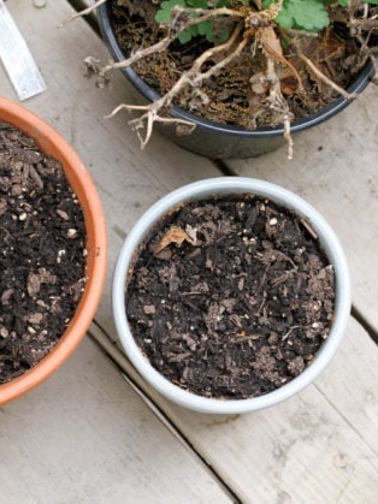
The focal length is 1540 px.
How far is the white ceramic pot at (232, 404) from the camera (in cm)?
99.8
